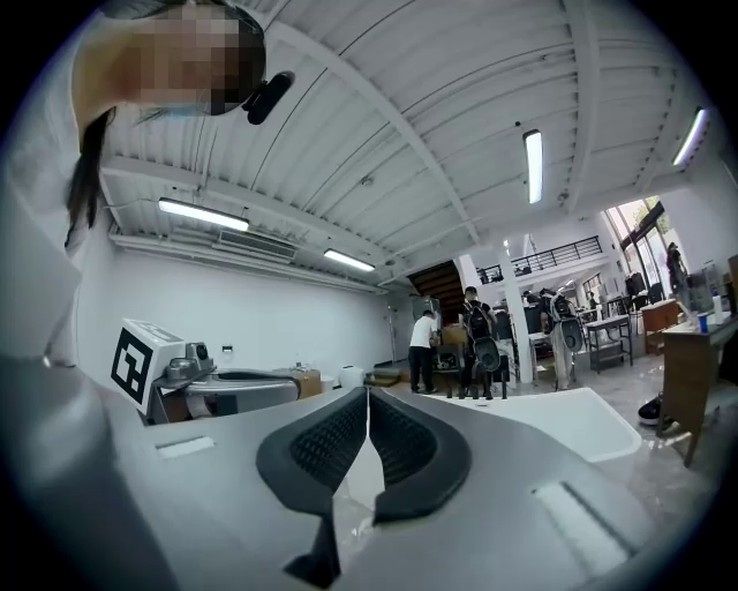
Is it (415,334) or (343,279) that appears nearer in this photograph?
(415,334)

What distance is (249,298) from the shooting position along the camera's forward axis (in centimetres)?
280.1

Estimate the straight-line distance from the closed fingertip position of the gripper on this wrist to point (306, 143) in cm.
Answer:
199.2

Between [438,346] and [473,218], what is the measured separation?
2.235 m

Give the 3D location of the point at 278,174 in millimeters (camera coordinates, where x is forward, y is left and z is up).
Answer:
(1545, 995, 1344)

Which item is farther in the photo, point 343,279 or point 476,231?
point 343,279

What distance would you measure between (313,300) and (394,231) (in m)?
2.250

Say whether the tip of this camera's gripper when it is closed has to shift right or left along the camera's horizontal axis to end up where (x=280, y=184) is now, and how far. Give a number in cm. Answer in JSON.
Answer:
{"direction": "left", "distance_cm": 101.4}

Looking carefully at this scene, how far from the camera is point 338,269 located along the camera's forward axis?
407.5 centimetres

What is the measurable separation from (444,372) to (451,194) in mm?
2940

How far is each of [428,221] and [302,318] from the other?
299.5 centimetres

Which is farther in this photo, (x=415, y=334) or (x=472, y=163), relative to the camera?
(x=415, y=334)

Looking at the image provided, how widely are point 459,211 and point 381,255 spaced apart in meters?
1.601

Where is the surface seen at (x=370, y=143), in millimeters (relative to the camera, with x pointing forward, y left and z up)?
(1362, -7, 1489)

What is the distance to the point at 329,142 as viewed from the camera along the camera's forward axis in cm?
130.1

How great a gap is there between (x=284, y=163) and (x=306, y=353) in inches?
125.36

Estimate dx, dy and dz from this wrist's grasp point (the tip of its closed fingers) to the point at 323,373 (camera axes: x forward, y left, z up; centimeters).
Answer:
(339.4, 98.5, -154.6)

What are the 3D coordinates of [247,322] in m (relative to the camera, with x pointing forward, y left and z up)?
(2.681, 2.142, -0.423)

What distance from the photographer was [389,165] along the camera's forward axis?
1631 millimetres

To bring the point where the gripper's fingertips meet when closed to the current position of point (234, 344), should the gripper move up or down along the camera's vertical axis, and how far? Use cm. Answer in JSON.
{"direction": "down", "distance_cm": 71.5}

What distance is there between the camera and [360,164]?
5.214ft

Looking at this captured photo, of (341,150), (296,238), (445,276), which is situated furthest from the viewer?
(445,276)

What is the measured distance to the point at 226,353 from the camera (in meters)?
2.305

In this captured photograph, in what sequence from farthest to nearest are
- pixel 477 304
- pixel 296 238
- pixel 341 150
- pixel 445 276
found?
pixel 445 276 > pixel 296 238 > pixel 477 304 > pixel 341 150

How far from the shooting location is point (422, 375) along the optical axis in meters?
2.853

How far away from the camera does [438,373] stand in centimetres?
310.4

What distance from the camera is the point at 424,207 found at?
231.8 cm
